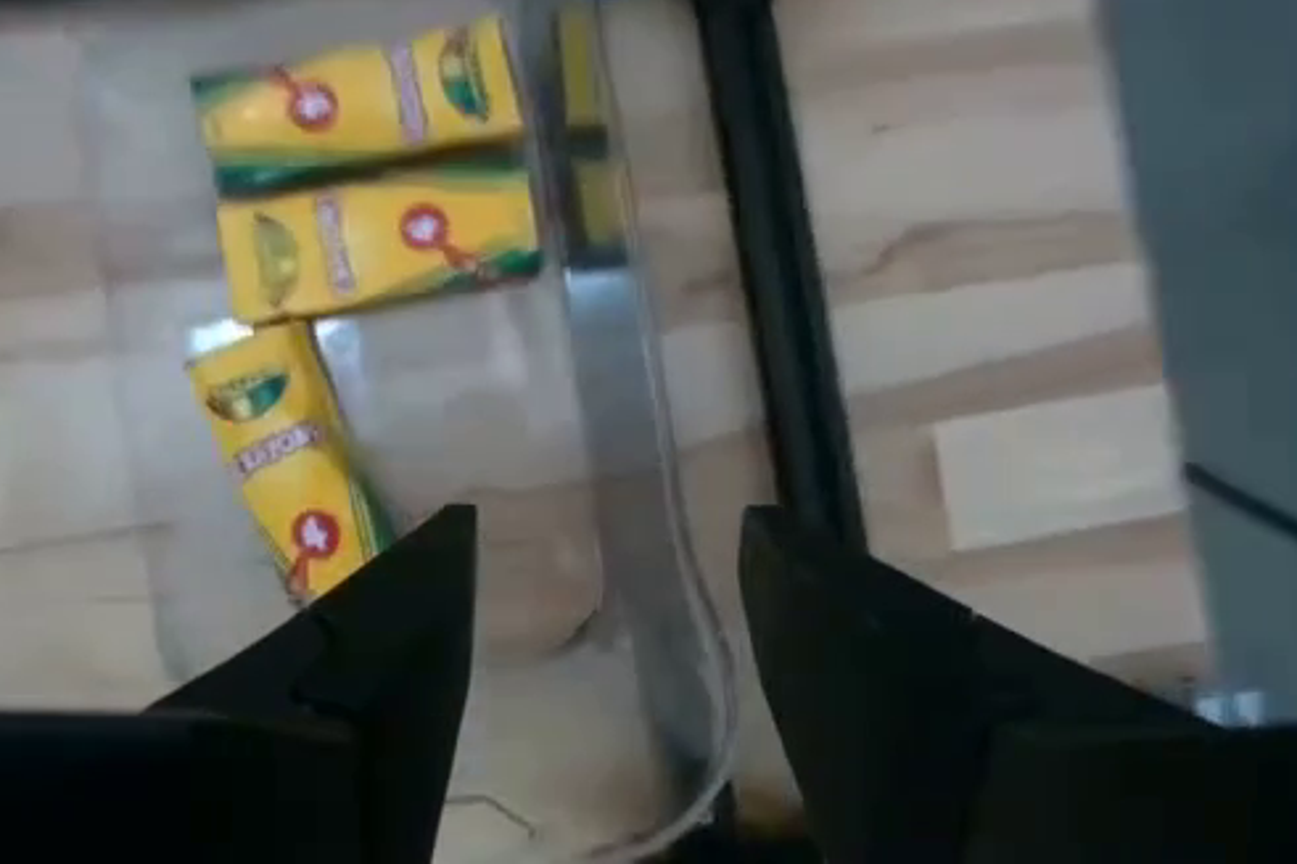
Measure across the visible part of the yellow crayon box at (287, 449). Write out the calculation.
Real size ≈ 3.5 cm
Endpoints: (236, 471), (341, 427)
Size in the image = √((341 − 236)² + (471 − 427)²) = 114 px
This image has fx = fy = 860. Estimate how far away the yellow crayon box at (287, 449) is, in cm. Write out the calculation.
Distance = focal length × real size / size in the image = 860 × 3.5 / 114 = 26.4 cm
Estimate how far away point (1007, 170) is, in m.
0.301
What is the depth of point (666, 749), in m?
0.284
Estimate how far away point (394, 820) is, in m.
0.068
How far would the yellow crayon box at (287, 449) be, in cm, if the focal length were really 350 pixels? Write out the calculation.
Distance = focal length × real size / size in the image = 350 × 3.5 / 114 = 10.7 cm
